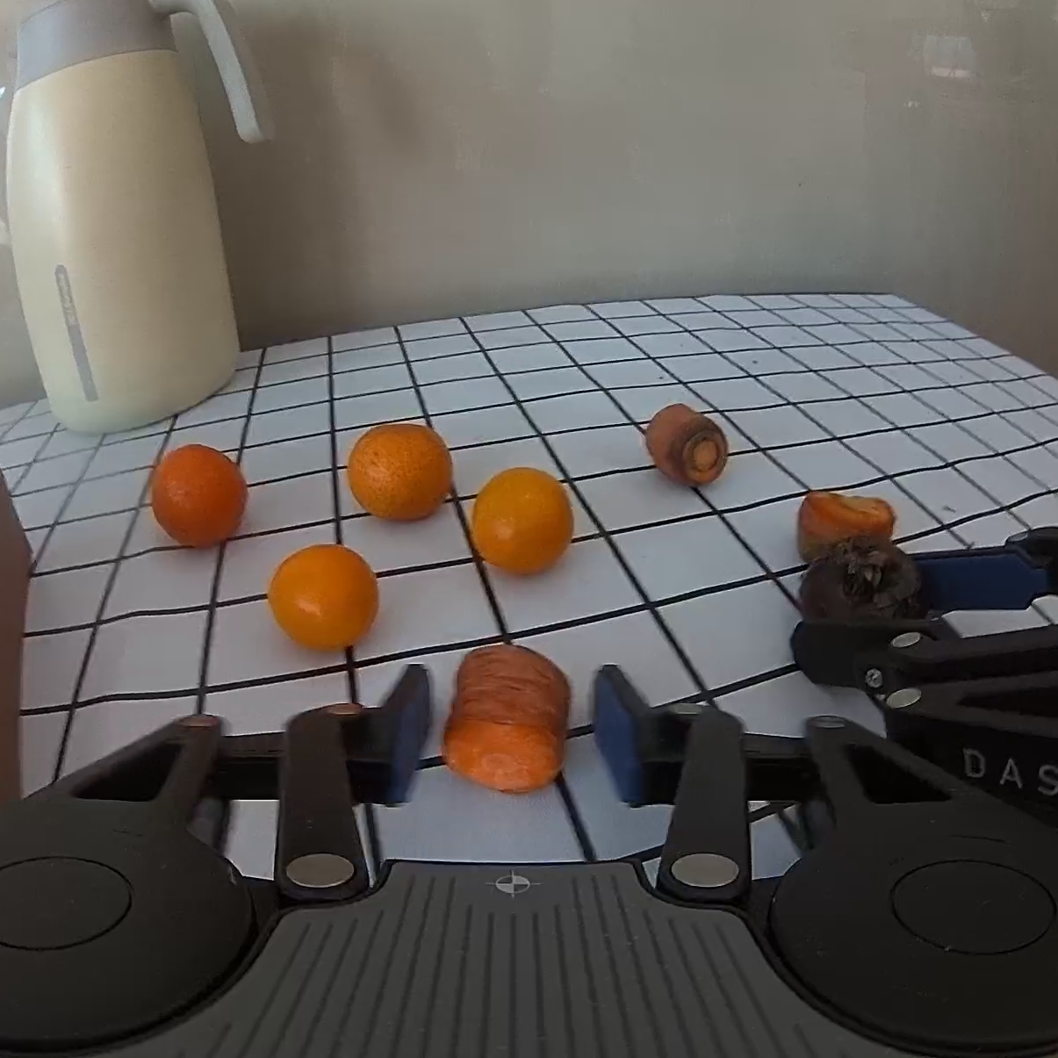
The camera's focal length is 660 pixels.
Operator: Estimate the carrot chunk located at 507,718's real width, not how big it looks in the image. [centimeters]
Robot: I'd say 2.8 cm.
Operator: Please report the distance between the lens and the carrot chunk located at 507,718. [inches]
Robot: Close to 5.6 in.
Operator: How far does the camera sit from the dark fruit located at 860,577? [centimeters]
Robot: 17.1 cm from the camera.
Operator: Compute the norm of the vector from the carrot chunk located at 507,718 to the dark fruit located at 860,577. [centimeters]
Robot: Around 10.9 cm.
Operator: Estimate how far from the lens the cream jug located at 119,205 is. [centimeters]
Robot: Approximately 27.5 cm.
